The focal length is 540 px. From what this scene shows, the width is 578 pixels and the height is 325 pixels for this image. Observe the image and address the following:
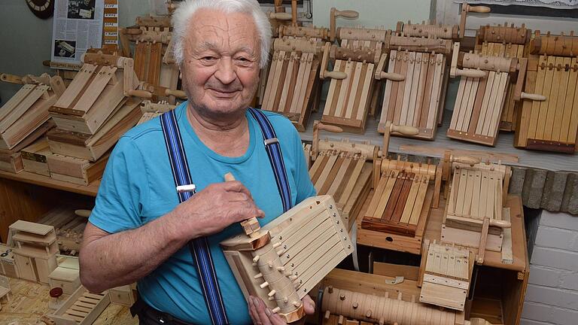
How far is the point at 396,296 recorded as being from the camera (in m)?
2.66

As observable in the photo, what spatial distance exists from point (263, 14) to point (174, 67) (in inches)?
111

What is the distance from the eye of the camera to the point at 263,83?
436cm

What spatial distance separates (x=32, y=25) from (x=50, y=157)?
2.69 metres

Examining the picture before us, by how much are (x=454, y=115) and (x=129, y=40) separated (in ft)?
9.53

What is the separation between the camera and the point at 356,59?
407cm

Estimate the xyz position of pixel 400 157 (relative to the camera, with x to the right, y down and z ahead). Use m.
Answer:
(0.73, -0.03, 3.53)

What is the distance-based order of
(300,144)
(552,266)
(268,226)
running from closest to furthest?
1. (268,226)
2. (300,144)
3. (552,266)

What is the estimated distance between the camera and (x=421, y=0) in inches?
164

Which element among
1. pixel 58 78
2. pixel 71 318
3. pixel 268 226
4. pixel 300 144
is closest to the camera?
pixel 268 226

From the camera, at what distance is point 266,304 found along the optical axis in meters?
1.91

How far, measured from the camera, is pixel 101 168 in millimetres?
3922

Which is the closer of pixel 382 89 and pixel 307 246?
pixel 307 246

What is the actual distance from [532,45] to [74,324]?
338 centimetres

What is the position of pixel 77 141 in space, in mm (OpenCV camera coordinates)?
(-1482, -145, 3781)

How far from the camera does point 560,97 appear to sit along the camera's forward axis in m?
3.63

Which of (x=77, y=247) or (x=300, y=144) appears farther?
(x=77, y=247)

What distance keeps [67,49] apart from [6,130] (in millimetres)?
1833

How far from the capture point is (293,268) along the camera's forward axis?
6.41 feet

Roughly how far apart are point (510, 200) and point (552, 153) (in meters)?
0.55

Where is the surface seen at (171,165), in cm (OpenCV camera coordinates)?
(-39, 1, 182)

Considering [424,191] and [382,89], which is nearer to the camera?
[424,191]

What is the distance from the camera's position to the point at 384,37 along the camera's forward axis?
161 inches
